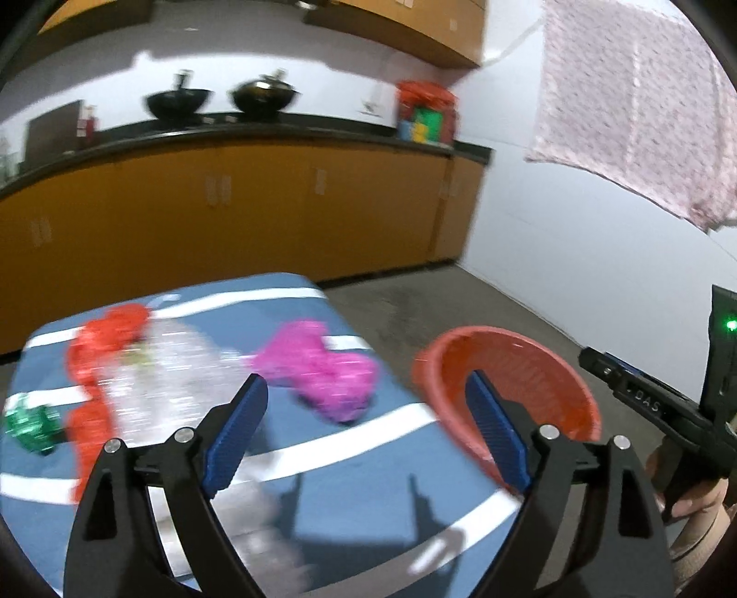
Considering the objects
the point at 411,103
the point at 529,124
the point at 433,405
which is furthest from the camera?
the point at 411,103

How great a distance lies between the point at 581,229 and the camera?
1166 mm

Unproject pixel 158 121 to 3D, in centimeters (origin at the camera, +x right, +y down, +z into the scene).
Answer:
(-89.8, -76.2, 77.9)

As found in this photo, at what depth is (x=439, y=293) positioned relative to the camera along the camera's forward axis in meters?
1.545

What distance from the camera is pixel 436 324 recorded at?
1.294 metres

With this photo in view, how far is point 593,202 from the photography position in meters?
1.070

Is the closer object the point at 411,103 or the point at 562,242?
the point at 562,242

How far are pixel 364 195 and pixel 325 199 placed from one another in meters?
0.193

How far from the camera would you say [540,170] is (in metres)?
1.277

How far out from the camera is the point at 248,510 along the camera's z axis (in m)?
0.133

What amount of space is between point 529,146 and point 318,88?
1264 millimetres

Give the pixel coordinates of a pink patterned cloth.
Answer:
(645, 120)

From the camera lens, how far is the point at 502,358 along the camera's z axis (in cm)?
44.7

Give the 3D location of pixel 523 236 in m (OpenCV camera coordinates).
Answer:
(0.920, -0.375, 1.477)

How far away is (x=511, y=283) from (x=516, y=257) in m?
0.170

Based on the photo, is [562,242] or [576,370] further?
[562,242]

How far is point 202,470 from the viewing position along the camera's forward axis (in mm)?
55

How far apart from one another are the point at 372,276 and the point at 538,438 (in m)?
1.536
